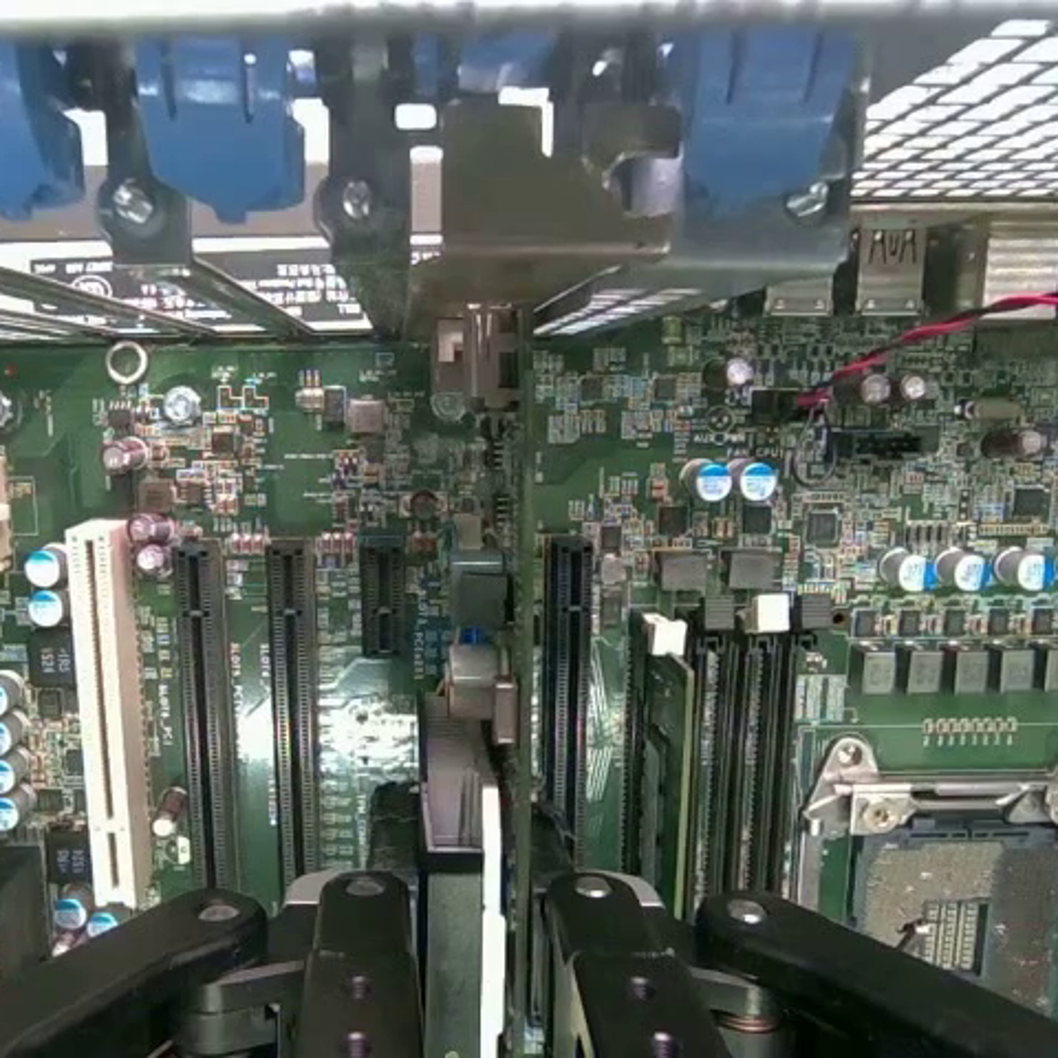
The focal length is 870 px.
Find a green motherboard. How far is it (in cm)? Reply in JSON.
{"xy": [940, 474], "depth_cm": 19.1}
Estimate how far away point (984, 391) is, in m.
0.188
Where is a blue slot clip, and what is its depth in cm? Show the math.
Position in the image: (203, 109)
Opposite edges: (145, 135), (297, 121)
Span in the image = √((297 − 145)² + (135 − 121)²) = 153 px
Real span ≈ 1.2 cm
Depth = focal length × real span / span in the image = 870 × 1.2 / 153 = 6.8 cm
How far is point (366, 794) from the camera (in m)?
0.202
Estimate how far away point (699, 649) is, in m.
0.192
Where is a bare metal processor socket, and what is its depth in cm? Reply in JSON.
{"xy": [962, 873], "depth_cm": 20.4}
